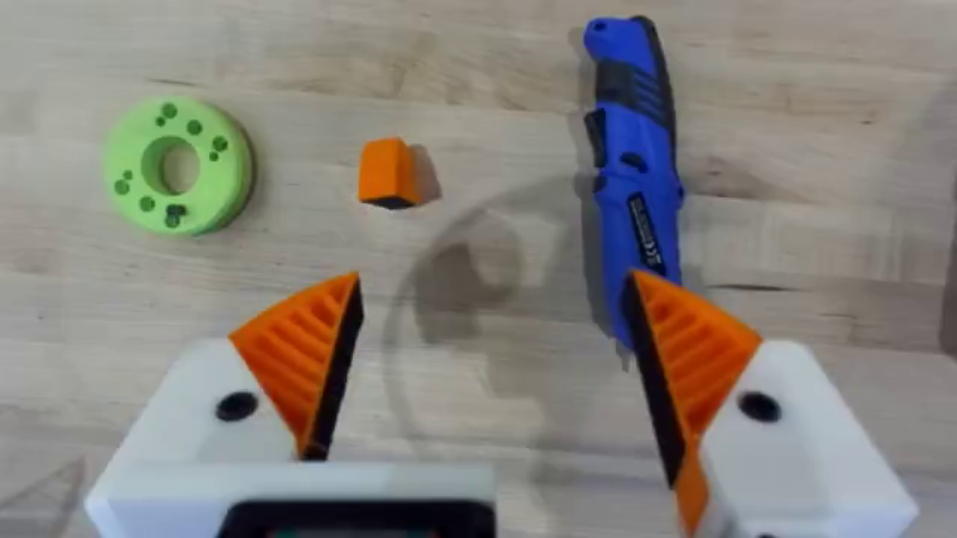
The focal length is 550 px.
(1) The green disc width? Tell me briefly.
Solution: Looks like 3.6 inches.
